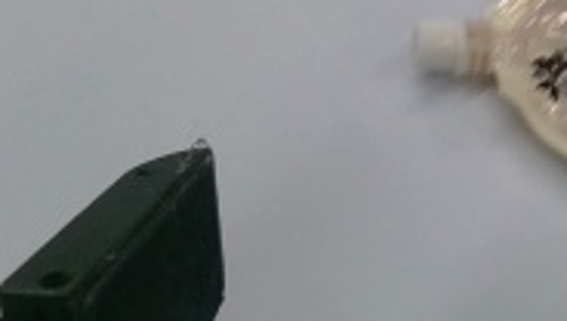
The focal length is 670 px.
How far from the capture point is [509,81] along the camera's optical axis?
21.6cm

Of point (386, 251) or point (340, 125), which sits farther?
point (340, 125)

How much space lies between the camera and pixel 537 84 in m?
0.21

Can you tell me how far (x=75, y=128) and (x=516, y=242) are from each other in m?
0.17

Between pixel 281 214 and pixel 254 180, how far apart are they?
19 millimetres

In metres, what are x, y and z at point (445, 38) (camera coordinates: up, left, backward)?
(0.042, -0.056, -0.224)

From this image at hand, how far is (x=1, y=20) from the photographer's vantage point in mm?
335

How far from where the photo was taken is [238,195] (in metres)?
0.23

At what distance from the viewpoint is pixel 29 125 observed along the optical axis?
283mm

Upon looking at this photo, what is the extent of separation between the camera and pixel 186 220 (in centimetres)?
9.1

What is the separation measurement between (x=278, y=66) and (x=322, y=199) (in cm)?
6.8

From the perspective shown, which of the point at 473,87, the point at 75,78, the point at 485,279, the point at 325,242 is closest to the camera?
the point at 485,279

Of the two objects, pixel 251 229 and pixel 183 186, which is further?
pixel 251 229

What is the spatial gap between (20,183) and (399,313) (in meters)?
0.15

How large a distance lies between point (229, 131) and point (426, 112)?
2.84 inches

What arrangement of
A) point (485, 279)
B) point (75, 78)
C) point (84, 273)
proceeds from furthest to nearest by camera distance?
point (75, 78), point (485, 279), point (84, 273)

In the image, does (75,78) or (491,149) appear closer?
(491,149)

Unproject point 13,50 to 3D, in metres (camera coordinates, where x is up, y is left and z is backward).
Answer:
(0.048, 0.115, -0.317)

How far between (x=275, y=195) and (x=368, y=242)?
0.124ft

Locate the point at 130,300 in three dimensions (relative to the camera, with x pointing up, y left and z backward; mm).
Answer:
(-15, 16, -77)

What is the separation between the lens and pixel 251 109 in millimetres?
255

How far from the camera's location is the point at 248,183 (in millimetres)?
233

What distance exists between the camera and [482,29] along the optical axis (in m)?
0.22
